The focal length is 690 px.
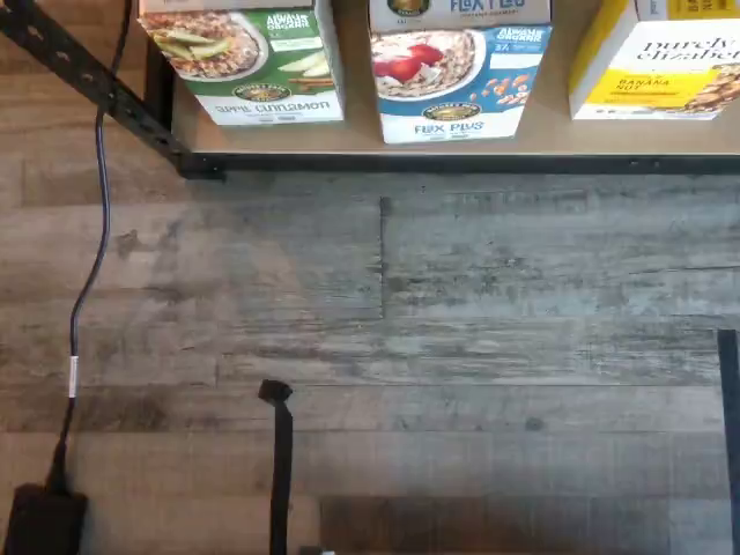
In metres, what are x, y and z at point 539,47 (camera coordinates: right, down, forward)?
(0.112, -0.171, 0.494)

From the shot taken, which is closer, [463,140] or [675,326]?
[463,140]

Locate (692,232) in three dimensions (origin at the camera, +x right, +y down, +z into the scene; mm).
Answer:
(322, -59, 724)

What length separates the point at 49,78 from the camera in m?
0.789

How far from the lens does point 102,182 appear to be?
2.304ft

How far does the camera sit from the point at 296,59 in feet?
1.781

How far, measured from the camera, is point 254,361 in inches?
29.22

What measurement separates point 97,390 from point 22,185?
0.243m

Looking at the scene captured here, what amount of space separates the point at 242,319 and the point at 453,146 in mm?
288

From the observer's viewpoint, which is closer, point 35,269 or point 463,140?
point 463,140

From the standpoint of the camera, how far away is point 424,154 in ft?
2.225

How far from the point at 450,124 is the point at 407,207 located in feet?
0.480

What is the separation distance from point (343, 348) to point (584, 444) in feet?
0.867

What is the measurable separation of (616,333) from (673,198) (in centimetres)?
15.3

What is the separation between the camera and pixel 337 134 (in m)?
0.677

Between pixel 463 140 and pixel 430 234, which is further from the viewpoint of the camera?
pixel 430 234

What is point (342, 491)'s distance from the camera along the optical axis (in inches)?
28.46

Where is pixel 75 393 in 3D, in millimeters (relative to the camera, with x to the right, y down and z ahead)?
(-326, 111, 752)

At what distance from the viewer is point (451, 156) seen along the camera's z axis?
2.234 ft

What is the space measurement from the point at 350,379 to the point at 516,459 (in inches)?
7.40

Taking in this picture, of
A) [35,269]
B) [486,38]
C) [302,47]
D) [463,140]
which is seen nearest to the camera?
[486,38]

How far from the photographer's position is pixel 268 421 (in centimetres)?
73.6

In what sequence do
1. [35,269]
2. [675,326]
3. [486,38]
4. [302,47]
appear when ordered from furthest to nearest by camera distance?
[35,269]
[675,326]
[302,47]
[486,38]
